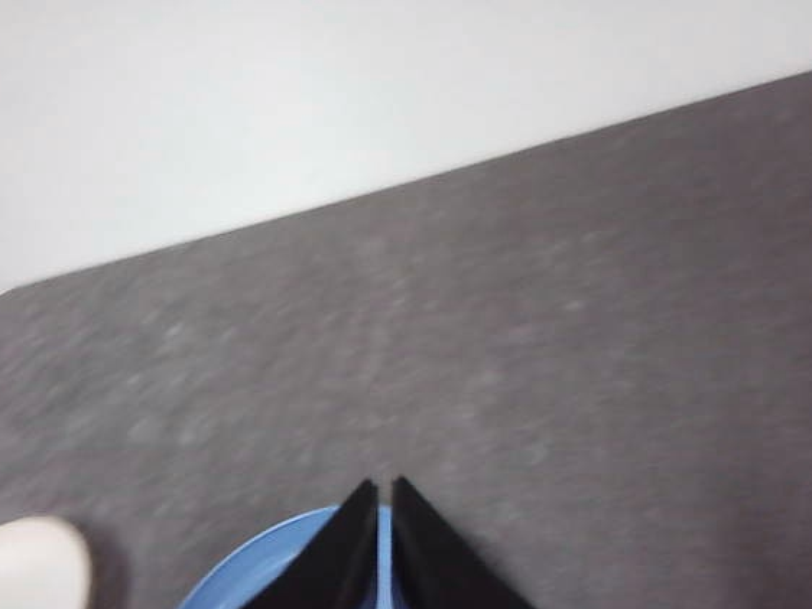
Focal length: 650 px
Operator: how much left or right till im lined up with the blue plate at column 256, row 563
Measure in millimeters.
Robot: 74 millimeters left
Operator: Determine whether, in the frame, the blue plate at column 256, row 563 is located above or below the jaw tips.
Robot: below
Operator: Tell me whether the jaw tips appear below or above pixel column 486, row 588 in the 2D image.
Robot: above
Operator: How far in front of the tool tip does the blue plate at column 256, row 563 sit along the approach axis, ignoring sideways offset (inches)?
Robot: roughly 8.2 inches
